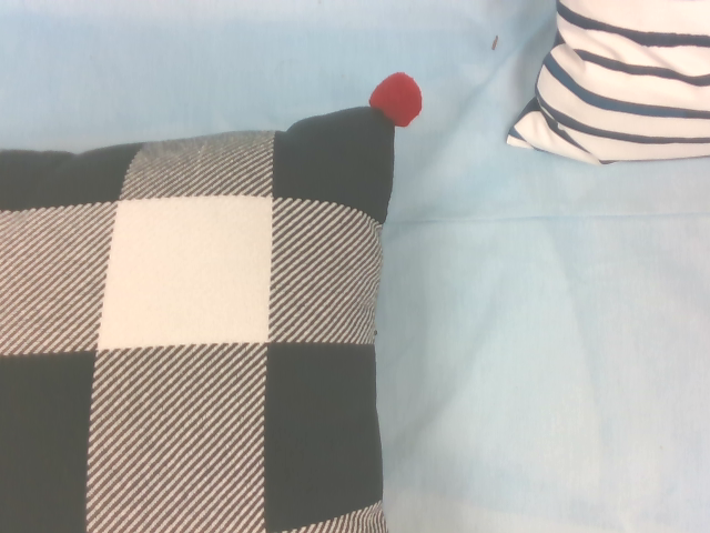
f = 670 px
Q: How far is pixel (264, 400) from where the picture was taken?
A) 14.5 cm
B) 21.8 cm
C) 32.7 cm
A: B
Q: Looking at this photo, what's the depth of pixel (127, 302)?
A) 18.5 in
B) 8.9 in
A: B
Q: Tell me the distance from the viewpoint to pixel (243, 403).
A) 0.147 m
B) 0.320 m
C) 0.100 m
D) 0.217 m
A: D
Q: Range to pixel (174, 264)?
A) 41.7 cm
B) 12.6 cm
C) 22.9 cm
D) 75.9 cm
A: C
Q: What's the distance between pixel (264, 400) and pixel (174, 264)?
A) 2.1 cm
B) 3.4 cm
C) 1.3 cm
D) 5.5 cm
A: D
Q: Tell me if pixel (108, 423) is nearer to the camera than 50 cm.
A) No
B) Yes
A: B
